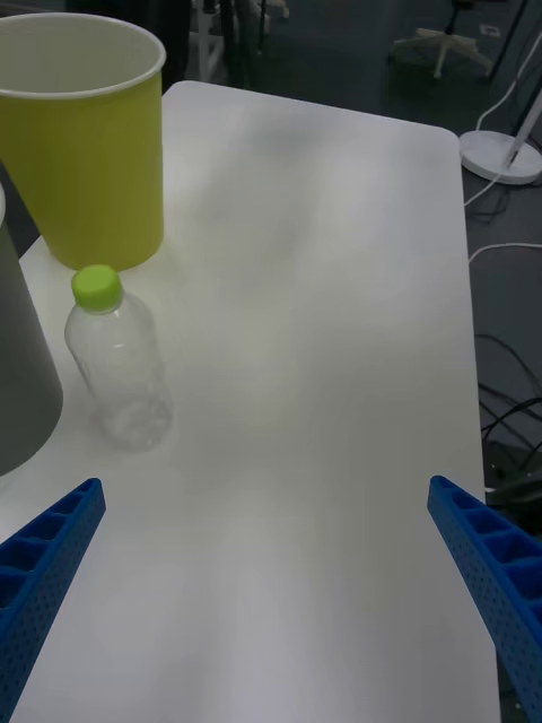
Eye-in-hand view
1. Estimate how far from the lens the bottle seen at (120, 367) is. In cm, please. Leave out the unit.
32.7
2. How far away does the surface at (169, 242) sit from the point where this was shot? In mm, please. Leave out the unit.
631
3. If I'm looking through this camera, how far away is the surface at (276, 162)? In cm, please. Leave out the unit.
78.0
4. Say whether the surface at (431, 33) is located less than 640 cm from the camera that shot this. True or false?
True
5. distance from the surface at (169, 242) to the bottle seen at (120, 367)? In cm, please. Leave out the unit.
35.3
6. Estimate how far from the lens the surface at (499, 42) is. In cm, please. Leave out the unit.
331.8
